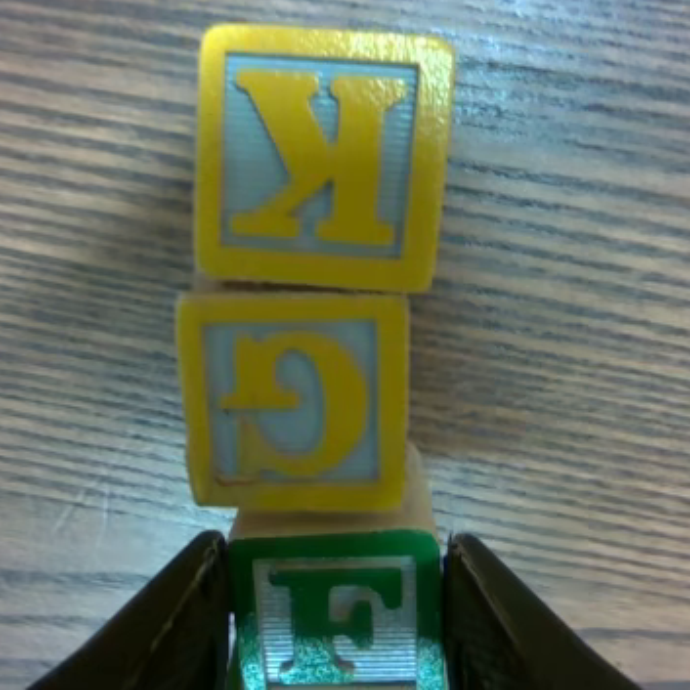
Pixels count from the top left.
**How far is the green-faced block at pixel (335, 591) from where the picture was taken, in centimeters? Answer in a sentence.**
In this image, the depth of the green-faced block at pixel (335, 591) is roughly 8.4 cm.

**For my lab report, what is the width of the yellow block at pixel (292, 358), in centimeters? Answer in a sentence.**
The breadth of the yellow block at pixel (292, 358) is about 2.9 cm.

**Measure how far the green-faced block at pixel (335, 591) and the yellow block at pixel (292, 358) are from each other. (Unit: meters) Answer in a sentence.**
From the green-faced block at pixel (335, 591) to the yellow block at pixel (292, 358) it is 0.031 m.

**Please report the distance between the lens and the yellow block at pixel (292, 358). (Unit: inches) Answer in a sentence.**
From the lens, the yellow block at pixel (292, 358) is about 3.2 in away.

